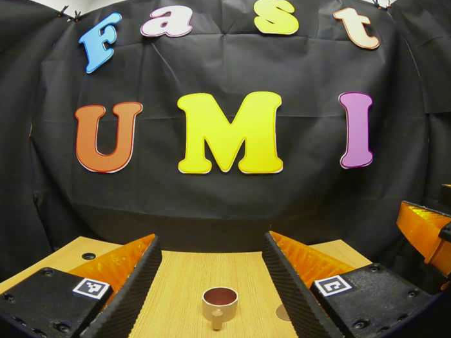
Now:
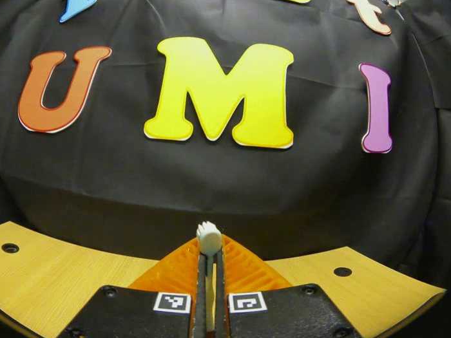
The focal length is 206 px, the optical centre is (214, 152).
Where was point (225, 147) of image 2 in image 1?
[234, 175]
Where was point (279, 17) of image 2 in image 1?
[270, 56]
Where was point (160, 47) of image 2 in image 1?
[179, 104]
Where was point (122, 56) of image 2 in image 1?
[151, 110]
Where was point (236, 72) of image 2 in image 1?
[238, 120]
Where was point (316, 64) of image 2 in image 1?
[303, 99]
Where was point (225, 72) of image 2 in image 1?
[229, 121]
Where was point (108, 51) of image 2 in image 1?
[140, 107]
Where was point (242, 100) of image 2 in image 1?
[244, 141]
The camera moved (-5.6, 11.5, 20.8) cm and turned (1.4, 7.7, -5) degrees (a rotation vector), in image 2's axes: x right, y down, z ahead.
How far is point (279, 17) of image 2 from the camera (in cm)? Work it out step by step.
Match in image 1: (270, 56)
Lens distortion: too large to triangulate
Depth ≈ 49.2 cm
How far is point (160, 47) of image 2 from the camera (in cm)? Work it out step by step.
Match in image 1: (179, 104)
Lens distortion: too large to triangulate
Depth ≈ 44.3 cm
